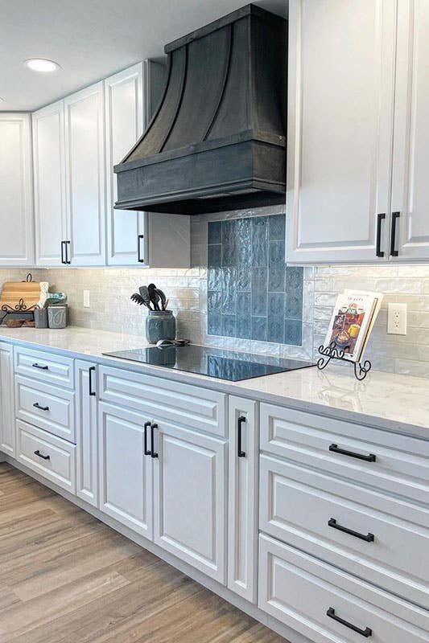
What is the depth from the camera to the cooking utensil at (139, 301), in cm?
292.0
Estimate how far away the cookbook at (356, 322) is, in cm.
204.9
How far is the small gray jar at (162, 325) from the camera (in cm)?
290.4
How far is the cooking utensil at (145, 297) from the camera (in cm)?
293.2
